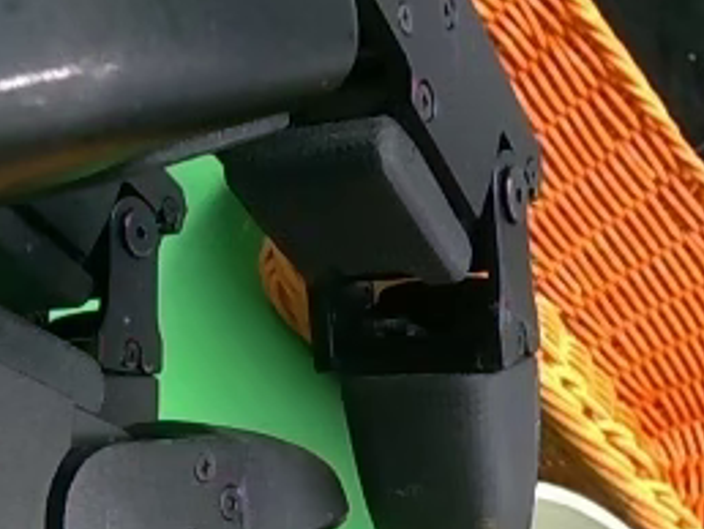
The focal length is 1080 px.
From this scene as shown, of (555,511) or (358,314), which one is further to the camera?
(555,511)

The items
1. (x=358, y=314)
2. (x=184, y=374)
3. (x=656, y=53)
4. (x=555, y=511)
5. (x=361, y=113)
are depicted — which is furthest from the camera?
(x=656, y=53)

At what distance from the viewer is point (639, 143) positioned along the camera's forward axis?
44.6cm

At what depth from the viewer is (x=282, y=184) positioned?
0.115 metres

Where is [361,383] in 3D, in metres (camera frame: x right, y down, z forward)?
(0.001, 0.015, 0.135)

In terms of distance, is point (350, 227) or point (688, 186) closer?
point (350, 227)

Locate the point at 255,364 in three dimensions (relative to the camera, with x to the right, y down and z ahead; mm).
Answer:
(-30, 31, 333)

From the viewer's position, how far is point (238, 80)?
7.8 cm

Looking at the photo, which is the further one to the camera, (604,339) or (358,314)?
(604,339)

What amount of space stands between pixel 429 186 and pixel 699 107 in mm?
831

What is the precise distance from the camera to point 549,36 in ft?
1.416

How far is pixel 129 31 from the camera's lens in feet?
0.223

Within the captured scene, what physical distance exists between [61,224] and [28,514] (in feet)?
0.132

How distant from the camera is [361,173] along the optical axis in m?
0.112

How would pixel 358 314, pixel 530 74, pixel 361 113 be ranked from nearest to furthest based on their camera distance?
pixel 361 113 → pixel 358 314 → pixel 530 74

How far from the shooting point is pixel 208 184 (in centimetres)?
34.8

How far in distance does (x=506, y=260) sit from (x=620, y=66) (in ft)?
1.042

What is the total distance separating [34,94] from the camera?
6.2cm

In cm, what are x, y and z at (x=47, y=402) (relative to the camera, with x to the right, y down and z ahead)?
(-2.8, 1.3, 10.0)

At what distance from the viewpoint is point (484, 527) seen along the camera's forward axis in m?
0.135

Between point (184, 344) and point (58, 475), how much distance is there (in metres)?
0.215

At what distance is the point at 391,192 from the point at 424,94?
11 mm

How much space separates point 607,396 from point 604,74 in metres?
0.136
